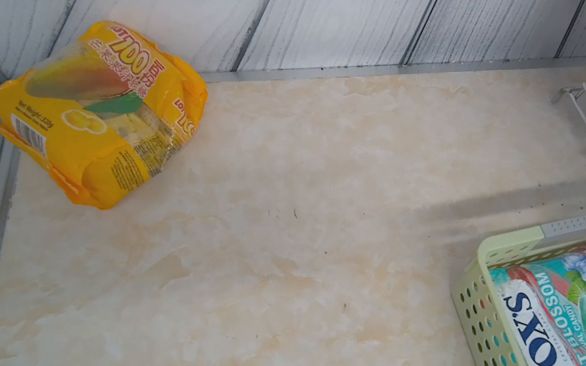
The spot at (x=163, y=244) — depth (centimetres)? The camera is separated from the spot at (x=163, y=244) by 35.6 cm.
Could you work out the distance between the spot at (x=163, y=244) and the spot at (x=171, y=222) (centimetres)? The distance from the spot at (x=163, y=244) to the spot at (x=171, y=222) is 2.4 cm.
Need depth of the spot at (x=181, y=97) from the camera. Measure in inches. The spot at (x=181, y=97) sits 15.1 in from the camera.
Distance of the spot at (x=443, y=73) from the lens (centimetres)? In this image, the depth of the spot at (x=443, y=73) is roughly 48.0 cm.
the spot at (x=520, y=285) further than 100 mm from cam yep
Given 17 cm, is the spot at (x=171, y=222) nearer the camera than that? nope
